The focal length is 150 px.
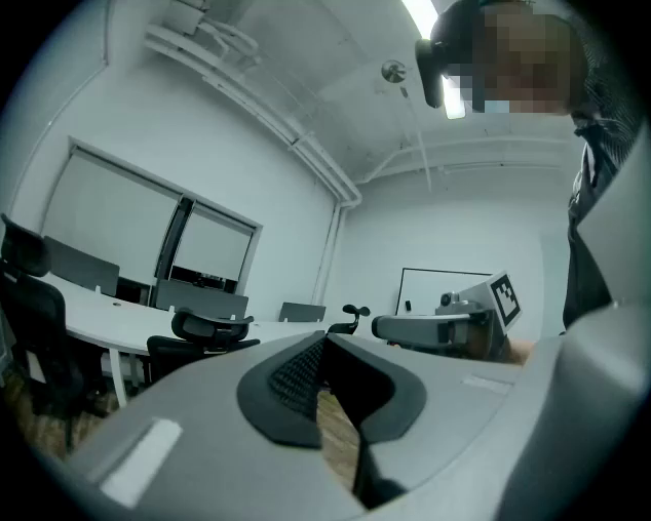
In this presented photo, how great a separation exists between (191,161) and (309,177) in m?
1.577

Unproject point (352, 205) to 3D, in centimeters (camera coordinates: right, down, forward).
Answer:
(46.5, -93.7, 252.7)

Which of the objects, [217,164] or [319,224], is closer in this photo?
[217,164]

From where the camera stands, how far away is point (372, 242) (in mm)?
2382

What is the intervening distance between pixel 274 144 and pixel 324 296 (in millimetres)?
2344

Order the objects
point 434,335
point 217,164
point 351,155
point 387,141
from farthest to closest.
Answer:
point 351,155, point 387,141, point 217,164, point 434,335

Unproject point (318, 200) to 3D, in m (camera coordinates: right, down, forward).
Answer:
(-0.105, -0.953, 2.349)

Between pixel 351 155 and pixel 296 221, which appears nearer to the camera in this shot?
pixel 296 221

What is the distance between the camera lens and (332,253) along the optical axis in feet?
8.492

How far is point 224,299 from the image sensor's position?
1281 millimetres

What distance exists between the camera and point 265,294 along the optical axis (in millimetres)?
1712

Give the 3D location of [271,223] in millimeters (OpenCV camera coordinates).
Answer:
(-635, -441, 1736)

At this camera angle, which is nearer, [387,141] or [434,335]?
[434,335]

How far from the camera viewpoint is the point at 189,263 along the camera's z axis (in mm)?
1221

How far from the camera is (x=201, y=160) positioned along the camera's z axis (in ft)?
3.475

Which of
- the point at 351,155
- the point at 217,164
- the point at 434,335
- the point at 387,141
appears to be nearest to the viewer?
the point at 434,335

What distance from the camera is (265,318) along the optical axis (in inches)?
67.15

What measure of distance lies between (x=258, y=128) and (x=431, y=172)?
2705 mm

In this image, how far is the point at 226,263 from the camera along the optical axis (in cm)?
151.7

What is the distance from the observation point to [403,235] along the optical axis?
213.7cm

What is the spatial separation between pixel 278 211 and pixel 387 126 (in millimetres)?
2053

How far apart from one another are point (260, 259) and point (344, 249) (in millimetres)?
1452

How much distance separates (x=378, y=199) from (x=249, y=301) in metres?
2.530
